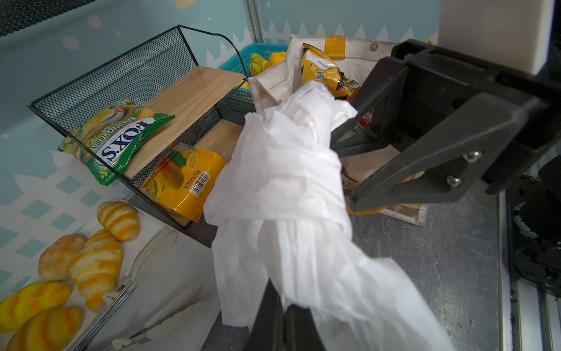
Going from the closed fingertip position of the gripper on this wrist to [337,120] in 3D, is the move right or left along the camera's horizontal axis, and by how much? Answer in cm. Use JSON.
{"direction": "right", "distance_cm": 3.3}

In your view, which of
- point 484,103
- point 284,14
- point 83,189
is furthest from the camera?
point 284,14

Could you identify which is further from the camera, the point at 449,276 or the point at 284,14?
the point at 284,14

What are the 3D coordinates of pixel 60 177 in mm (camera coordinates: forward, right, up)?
(401, -457, -17)

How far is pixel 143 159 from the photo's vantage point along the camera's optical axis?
307mm

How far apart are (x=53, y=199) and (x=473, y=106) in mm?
648

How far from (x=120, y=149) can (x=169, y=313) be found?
9.50 inches

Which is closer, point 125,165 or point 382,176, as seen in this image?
point 382,176

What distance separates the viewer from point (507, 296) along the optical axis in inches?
11.05

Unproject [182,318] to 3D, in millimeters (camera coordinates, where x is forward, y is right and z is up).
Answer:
(293, -152, -209)

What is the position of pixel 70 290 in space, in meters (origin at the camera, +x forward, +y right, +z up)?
(0.359, -0.391, -0.207)

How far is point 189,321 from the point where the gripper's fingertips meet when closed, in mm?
303

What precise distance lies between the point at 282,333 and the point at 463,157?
0.395 ft

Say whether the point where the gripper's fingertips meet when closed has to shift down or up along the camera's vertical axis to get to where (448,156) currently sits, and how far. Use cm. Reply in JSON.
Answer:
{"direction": "up", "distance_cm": 5.7}

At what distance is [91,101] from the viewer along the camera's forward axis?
406mm

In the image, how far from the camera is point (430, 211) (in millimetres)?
366

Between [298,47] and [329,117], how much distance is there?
28.9 centimetres

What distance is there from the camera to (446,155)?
0.313 ft

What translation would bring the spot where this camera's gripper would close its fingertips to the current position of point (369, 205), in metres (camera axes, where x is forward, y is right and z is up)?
(0.020, 0.050, 0.031)

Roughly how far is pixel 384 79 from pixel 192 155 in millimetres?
385

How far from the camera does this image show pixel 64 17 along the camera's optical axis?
0.344m

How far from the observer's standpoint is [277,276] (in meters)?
0.066

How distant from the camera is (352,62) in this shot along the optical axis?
381 millimetres

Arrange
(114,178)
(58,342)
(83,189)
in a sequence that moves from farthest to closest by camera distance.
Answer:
(83,189) > (58,342) > (114,178)

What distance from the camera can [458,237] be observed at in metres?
0.333
